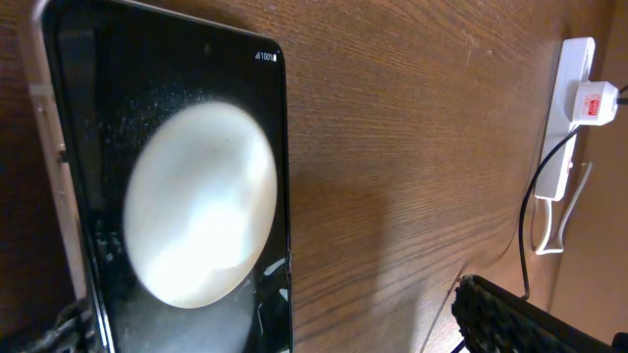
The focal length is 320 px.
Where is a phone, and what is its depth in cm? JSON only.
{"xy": [130, 62], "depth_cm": 7.8}
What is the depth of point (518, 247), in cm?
41.6
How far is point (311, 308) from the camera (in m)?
0.152
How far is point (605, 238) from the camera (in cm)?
62.2
